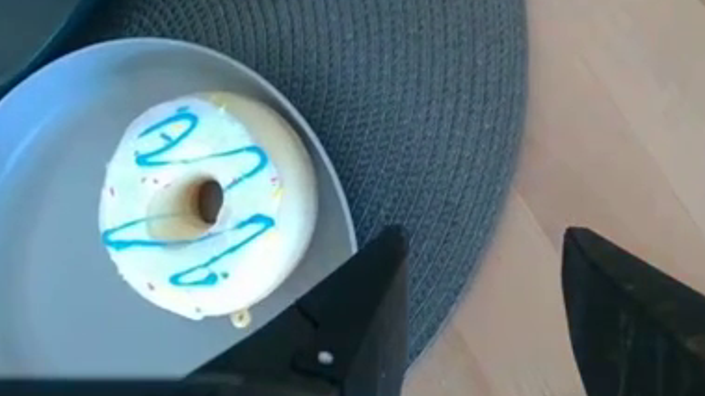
point (x=531, y=307) distance from viewpoint (cm) = 22.0
point (x=558, y=328) distance from viewpoint (cm) = 21.6
camera-to-point (x=579, y=255) distance (cm) = 9.2
est. distance point (x=558, y=328) to point (x=551, y=383) (cm) = 2.0
